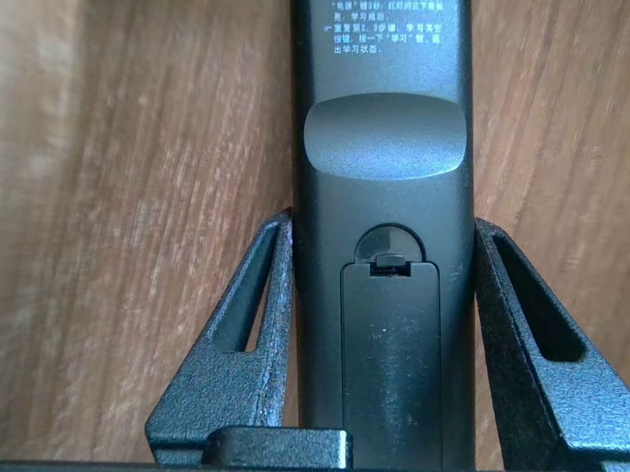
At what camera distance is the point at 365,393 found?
89 mm

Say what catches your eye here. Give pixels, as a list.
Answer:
- black remote control (384, 164)

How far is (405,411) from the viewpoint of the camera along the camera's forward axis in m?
0.09

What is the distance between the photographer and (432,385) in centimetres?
8.8

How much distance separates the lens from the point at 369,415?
0.09 metres
